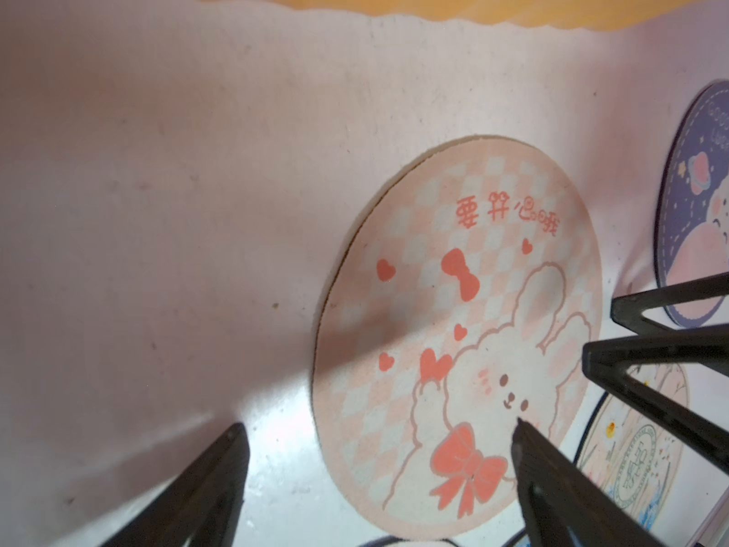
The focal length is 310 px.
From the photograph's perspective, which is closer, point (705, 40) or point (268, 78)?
point (268, 78)

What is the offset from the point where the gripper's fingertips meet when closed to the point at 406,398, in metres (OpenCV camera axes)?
(0.014, 0.000, 0.033)

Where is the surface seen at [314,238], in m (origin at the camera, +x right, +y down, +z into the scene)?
(-0.017, -0.011, 0.102)

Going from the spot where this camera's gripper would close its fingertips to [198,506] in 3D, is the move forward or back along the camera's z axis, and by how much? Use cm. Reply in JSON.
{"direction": "back", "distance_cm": 2.4}

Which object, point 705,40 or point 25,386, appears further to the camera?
point 705,40

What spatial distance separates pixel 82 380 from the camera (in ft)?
0.27

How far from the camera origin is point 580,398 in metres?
0.19

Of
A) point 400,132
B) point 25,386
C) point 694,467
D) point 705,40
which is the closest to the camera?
point 25,386

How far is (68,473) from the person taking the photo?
0.08 metres

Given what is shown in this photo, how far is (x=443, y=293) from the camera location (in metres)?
0.13

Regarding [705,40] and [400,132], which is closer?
[400,132]

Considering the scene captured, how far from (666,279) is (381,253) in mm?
236

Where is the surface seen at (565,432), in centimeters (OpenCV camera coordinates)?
(12.4, 9.2, 18.6)

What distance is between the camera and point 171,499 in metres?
0.07

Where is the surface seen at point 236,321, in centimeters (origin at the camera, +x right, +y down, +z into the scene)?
(-3.9, 1.4, 9.6)

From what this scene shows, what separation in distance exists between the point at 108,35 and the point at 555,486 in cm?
14.6

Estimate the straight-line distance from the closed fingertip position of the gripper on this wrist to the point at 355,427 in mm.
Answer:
26

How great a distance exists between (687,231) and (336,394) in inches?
11.09

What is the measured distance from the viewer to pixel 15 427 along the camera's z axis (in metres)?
0.08

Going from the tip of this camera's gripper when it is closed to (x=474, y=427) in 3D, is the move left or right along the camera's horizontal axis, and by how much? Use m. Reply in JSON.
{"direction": "right", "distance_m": 0.050}

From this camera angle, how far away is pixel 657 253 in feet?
0.67

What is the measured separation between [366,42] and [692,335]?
161 millimetres

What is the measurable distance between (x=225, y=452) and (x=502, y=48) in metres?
0.17

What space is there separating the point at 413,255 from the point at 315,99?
0.06 meters

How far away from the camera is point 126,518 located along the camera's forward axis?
91 millimetres

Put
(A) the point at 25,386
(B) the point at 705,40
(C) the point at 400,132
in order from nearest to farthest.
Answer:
(A) the point at 25,386, (C) the point at 400,132, (B) the point at 705,40

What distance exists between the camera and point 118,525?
3.55 inches
